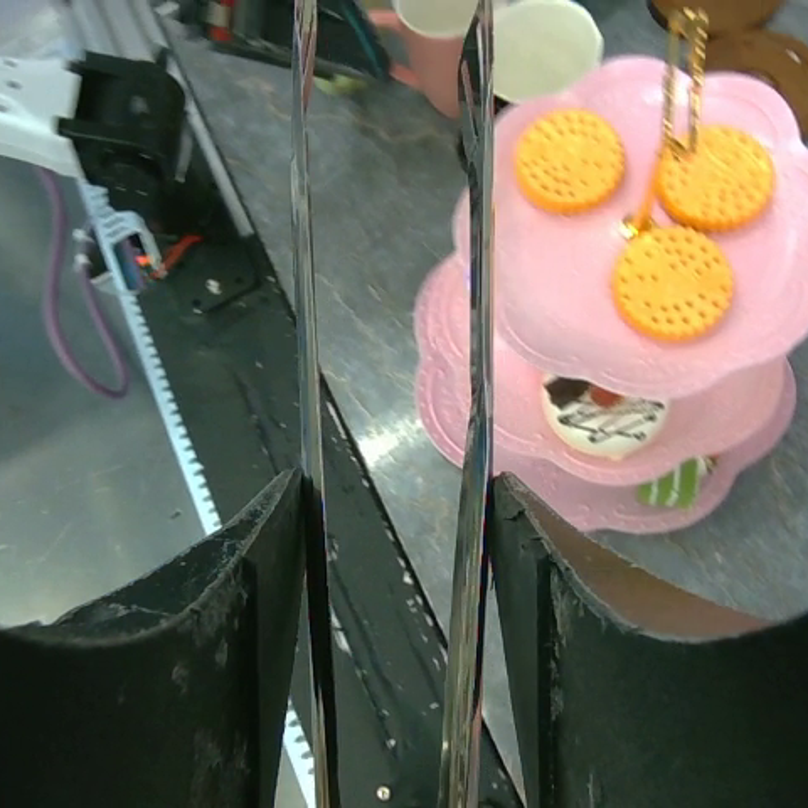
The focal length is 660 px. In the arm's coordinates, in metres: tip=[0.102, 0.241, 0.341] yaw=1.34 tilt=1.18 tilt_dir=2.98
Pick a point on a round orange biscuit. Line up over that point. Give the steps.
Round orange biscuit: pixel (571, 159)
Where the gripper would land: (482, 564)
Error right in the picture ≈ 0.058 m
Error up in the picture ≈ 0.159 m
Picture right, in the arm's axes = (cos(yaw), sin(yaw)) = (cos(1.34), sin(1.34)) = (0.229, 0.973)
Picture up, in the arm's axes = (-sin(yaw), cos(yaw)) = (-0.973, 0.229)
Move = error right × picture right + error up × picture up = 0.058 × (0.229, 0.973) + 0.159 × (-0.973, 0.229) = (-0.141, 0.093) m
Target = tip + move = (0.102, 0.241) + (-0.141, 0.093) = (-0.039, 0.334) m
Length of the move = √((-0.141)² + 0.093²) = 0.169 m
Lined up to begin with (within 0.02 m)? 0.169 ≥ 0.02, so no
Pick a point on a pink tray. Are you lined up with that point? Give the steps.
Pink tray: pixel (556, 315)
Where the gripper would land: (482, 564)
Error right in the picture ≈ 0.047 m
Error up in the picture ≈ 0.091 m
Picture right, in the arm's axes = (cos(yaw), sin(yaw)) = (cos(1.34), sin(1.34)) = (0.229, 0.973)
Picture up, in the arm's axes = (-sin(yaw), cos(yaw)) = (-0.973, 0.229)
Move = error right × picture right + error up × picture up = 0.047 × (0.229, 0.973) + 0.091 × (-0.973, 0.229) = (-0.078, 0.067) m
Target = tip + move = (0.102, 0.241) + (-0.078, 0.067) = (0.024, 0.308) m
Length of the move = √((-0.078)² + 0.067²) = 0.103 m
Lined up (within 0.02 m)? 0.103 ≥ 0.02, so no
